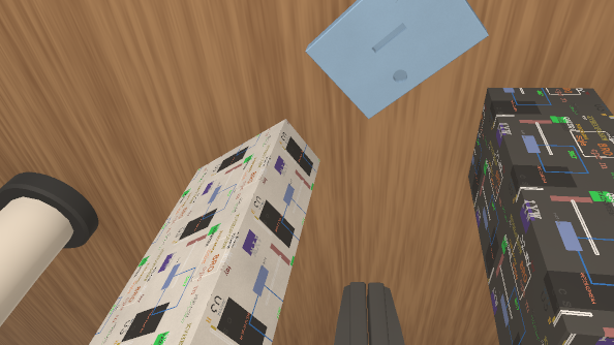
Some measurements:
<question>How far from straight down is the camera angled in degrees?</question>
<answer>Roughly 40 deg.</answer>
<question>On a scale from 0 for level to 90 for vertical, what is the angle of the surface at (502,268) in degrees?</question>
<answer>Roughly 90 deg.</answer>
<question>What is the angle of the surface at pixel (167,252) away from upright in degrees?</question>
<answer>Roughly 0 deg.</answer>
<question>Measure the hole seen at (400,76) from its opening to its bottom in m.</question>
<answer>Roughly 0.004 m.</answer>
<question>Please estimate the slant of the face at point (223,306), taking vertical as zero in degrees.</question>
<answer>Roughly 0 deg.</answer>
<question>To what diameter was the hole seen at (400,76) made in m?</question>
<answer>Roughly 0.009 m.</answer>
